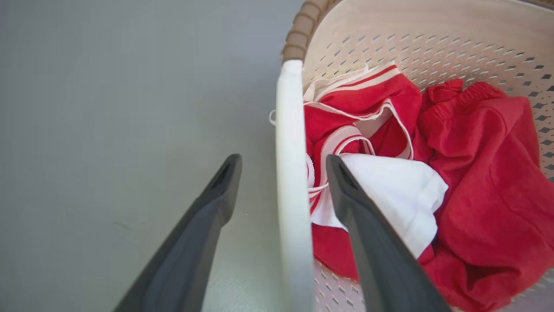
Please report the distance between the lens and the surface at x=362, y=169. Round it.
Roughly 5 inches
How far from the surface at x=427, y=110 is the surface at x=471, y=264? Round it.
Roughly 5 inches
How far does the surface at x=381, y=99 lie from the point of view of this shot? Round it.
Roughly 6 inches
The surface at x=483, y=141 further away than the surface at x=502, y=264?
Yep
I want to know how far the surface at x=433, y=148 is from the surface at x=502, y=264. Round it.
Roughly 4 inches
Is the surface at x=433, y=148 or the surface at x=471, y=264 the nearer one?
The surface at x=471, y=264
